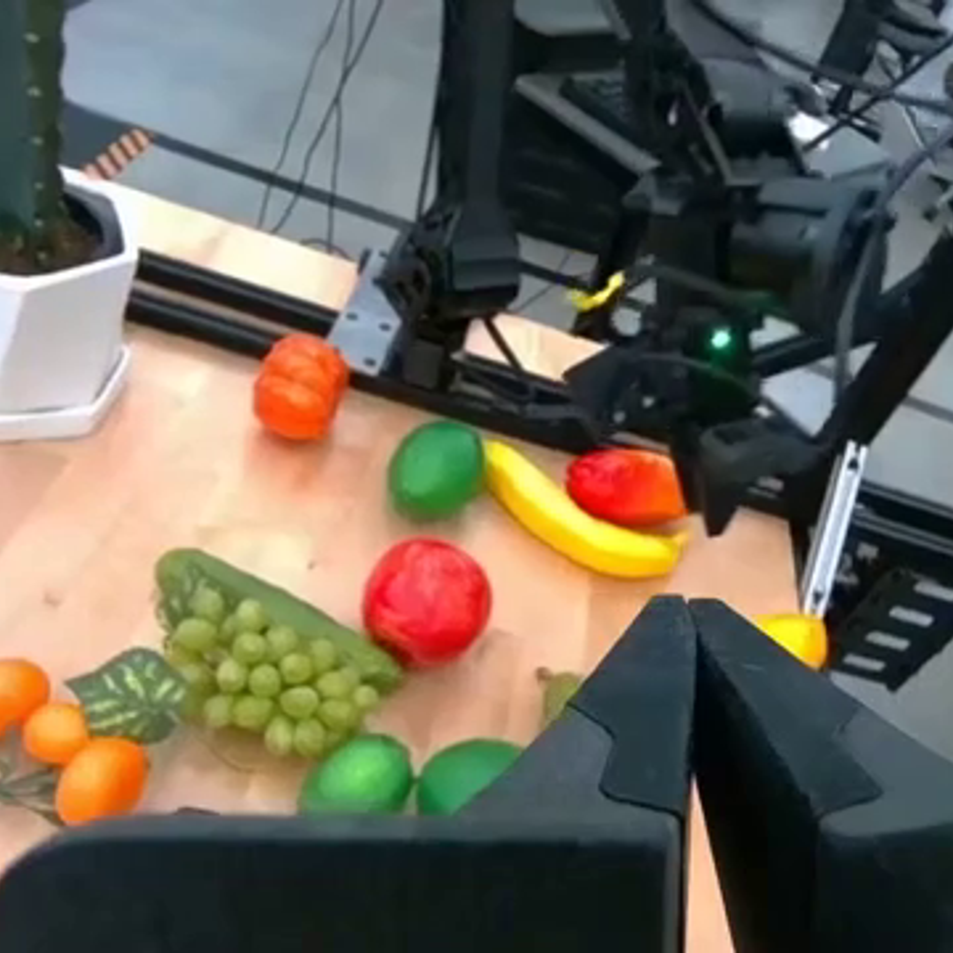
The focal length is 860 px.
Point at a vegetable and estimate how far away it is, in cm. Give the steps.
Location: (300, 379)
Edge pixels: (281, 434), (319, 338)
Apparent size = sqrt((319 - 281)^2 + (434 - 338)^2) = 103 px
Real size: about 7.6 cm
Distance = focal length * real size / apparent size = 860 * 7.6 / 103 = 63.5 cm
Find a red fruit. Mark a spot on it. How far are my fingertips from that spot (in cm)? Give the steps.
Where the fingertips would meet: pixel (684, 634), depth: about 11.0 cm
Red fruit: pixel (424, 591), depth: about 52.5 cm
Forward = object depth - fingertip depth = 52.5 - 11.0 = 41.5 cm
Right of the fingertips: about -12.0 cm
Down from the fingertips: about 4.6 cm
Total distance = sqrt(forward^2 + right^2 + down^2) = sqrt(41.5^2 + (-12.0)^2 + 4.6^2) = 43.4 cm
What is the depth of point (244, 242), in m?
0.805
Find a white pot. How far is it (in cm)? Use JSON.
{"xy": [11, 340], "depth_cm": 51.0}
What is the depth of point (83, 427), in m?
0.593
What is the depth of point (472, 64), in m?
0.587
